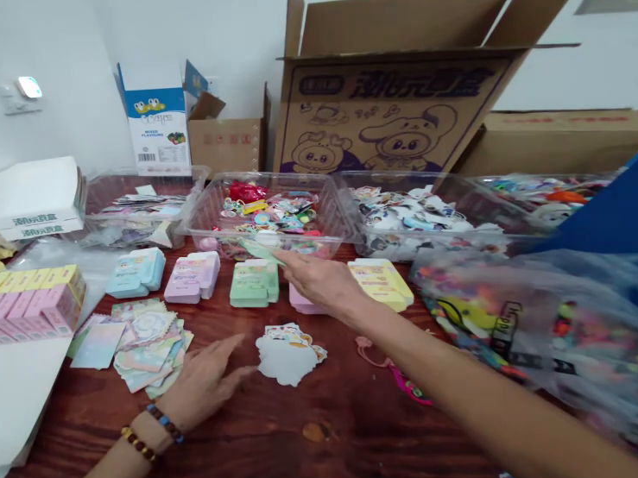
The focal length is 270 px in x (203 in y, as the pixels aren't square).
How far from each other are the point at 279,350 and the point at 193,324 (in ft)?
0.521

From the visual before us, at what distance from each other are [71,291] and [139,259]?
15.2cm

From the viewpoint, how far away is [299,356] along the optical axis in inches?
16.15

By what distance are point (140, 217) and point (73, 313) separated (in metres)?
0.402

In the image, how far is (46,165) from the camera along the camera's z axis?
0.511 metres

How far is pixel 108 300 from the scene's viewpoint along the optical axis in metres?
0.420

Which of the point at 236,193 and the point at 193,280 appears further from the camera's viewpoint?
the point at 236,193

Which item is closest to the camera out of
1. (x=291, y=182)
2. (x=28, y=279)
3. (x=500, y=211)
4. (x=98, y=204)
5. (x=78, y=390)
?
(x=78, y=390)

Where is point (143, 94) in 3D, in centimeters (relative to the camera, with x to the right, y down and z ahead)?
(-58.0, -66.9, 80.9)

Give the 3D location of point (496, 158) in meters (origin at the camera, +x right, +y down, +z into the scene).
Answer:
(0.525, -0.335, 1.111)

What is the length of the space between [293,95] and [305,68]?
0.256 ft

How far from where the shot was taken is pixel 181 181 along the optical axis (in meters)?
0.838

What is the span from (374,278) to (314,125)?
25.53 inches

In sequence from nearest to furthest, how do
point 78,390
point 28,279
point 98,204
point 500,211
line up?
1. point 78,390
2. point 28,279
3. point 98,204
4. point 500,211

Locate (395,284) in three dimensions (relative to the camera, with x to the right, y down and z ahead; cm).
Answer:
(13.3, 11.3, 57.8)

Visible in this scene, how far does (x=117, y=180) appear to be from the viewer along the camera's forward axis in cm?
74.0

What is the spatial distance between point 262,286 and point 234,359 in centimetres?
16.8

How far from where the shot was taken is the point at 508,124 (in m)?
1.047

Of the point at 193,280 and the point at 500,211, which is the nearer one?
the point at 193,280

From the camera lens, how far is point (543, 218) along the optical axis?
0.823m

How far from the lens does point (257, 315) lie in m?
0.475

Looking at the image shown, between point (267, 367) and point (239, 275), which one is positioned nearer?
point (267, 367)

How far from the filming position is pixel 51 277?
34.1 cm
